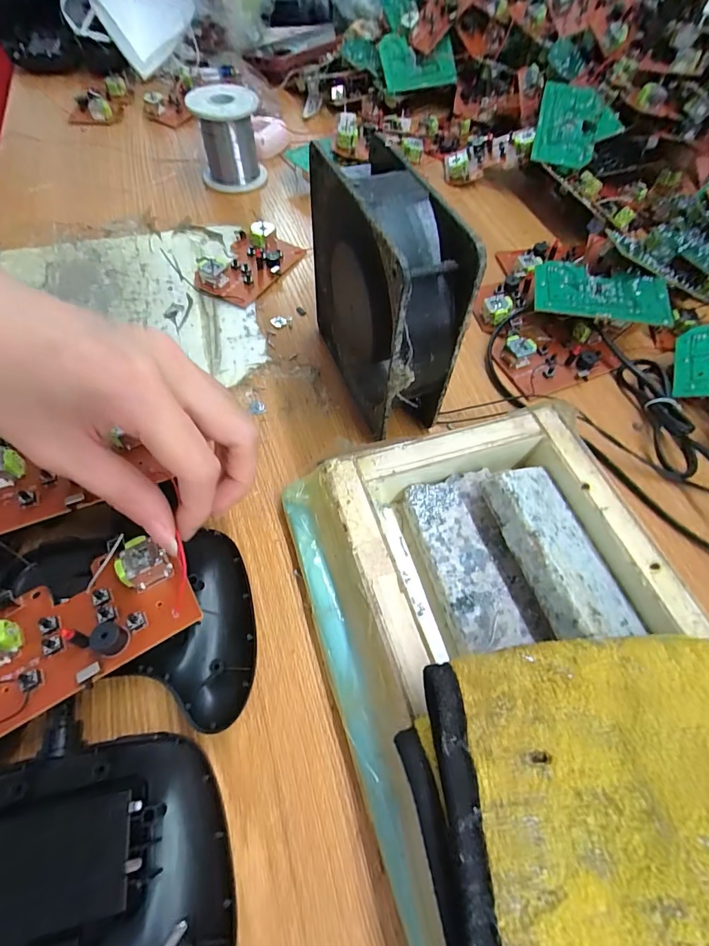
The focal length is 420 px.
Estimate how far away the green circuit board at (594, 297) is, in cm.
30.1
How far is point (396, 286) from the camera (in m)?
0.217
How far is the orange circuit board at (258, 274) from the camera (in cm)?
33.9
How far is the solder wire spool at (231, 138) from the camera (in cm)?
39.3
